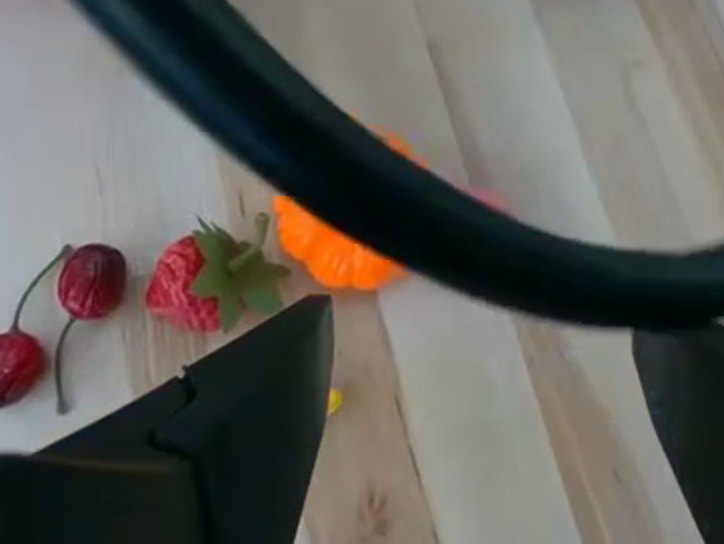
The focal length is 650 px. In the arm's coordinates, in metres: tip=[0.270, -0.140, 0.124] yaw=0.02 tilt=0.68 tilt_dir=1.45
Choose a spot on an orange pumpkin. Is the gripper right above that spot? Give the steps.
Orange pumpkin: at (345, 265)
Where the gripper would land: (418, 375)
Gap right in the image: about -0.026 m
Gap up in the image: about 0.031 m
Image right, in the arm's axes = (cos(yaw), sin(yaw)) = (cos(0.02), sin(0.02)) = (1.000, 0.020)
Image up, in the arm's axes = (-sin(yaw), cos(yaw)) = (-0.020, 1.000)
Move = gap right * image right + gap up * image up = -0.026 * (1.000, 0.020) + 0.031 * (-0.020, 1.000) = (-0.027, 0.030) m
New position = tip + move = (0.270, -0.140) + (-0.027, 0.030) = (0.243, -0.110) m
Length of the move = sqrt((-0.027)^2 + 0.030^2) = 0.040 m
Lined up (within 0.02 m)? 0.040 >= 0.02, so no
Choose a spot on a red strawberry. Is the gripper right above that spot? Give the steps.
Red strawberry: at (175, 305)
Where the gripper would land: (418, 375)
Gap right in the image: about -0.079 m
Gap up in the image: about 0.020 m
Image right, in the arm's axes = (cos(yaw), sin(yaw)) = (cos(0.02), sin(0.02)) = (1.000, 0.020)
Image up, in the arm's axes = (-sin(yaw), cos(yaw)) = (-0.020, 1.000)
Move = gap right * image right + gap up * image up = -0.079 * (1.000, 0.020) + 0.020 * (-0.020, 1.000) = (-0.079, 0.018) m
New position = tip + move = (0.270, -0.140) + (-0.079, 0.018) = (0.191, -0.122) m
Length of the move = sqrt((-0.079)^2 + 0.018^2) = 0.081 m
Lined up (within 0.02 m)? 0.081 >= 0.02, so no
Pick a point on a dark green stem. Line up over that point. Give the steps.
Dark green stem: at (65, 253)
Where the gripper would land: (418, 375)
Gap right in the image: about -0.122 m
Gap up in the image: about 0.040 m
Image right, in the arm's axes = (cos(yaw), sin(yaw)) = (cos(0.02), sin(0.02)) = (1.000, 0.020)
Image up, in the arm's axes = (-sin(yaw), cos(yaw)) = (-0.020, 1.000)
Move = gap right * image right + gap up * image up = -0.122 * (1.000, 0.020) + 0.040 * (-0.020, 1.000) = (-0.123, 0.038) m
New position = tip + move = (0.270, -0.140) + (-0.123, 0.038) = (0.147, -0.102) m
Length of the move = sqrt((-0.123)^2 + 0.038^2) = 0.129 m
Already lined up (within 0.02 m)? 0.129 >= 0.02, so no
